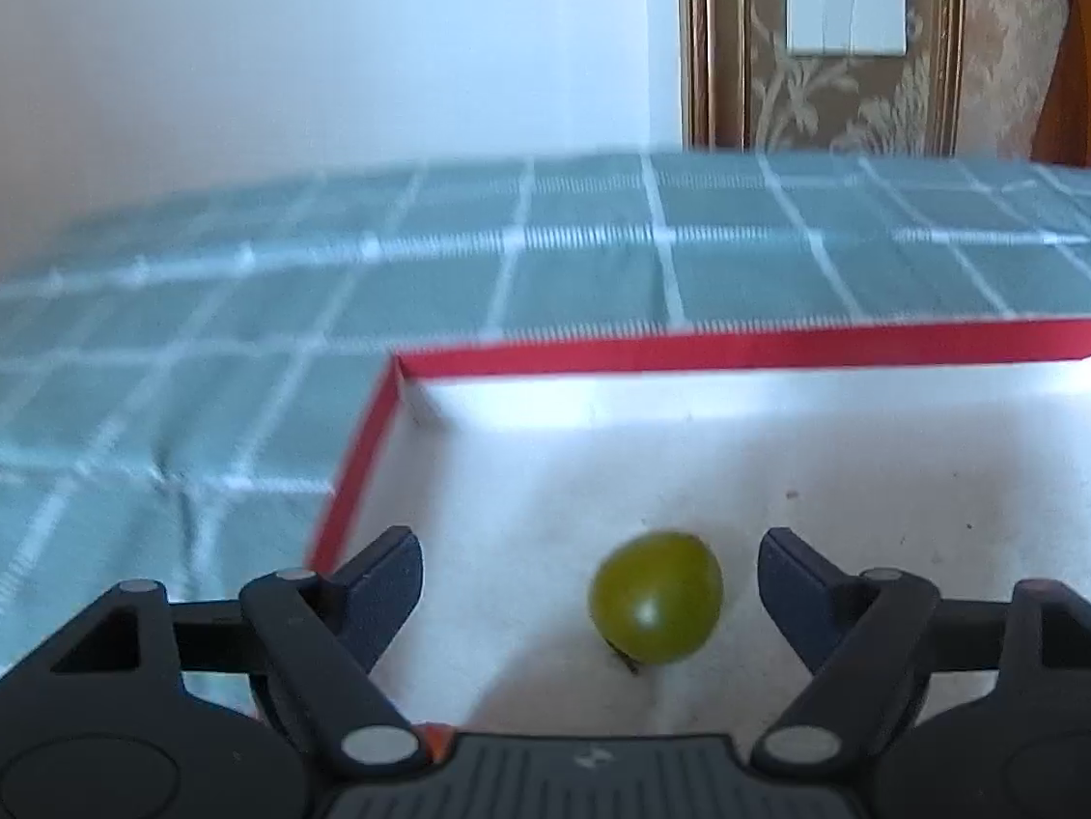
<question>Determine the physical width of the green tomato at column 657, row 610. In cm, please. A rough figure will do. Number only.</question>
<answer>4</answer>
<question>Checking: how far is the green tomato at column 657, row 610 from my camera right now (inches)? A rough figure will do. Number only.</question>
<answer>7</answer>
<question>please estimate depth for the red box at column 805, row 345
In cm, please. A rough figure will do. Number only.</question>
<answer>26</answer>
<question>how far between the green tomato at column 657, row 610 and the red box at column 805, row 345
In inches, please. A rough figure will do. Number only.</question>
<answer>5</answer>
